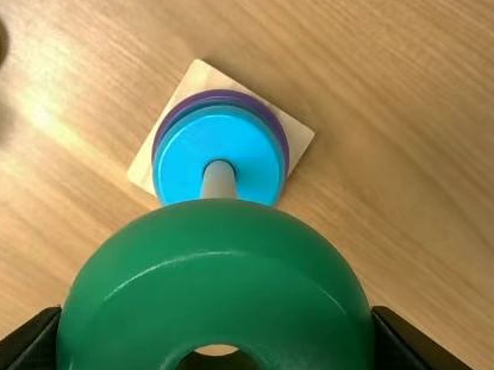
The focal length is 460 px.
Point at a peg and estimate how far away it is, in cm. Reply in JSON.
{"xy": [218, 182], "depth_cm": 18.7}
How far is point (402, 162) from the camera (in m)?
0.298
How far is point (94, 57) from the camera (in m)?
0.285
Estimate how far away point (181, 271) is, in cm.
7.8
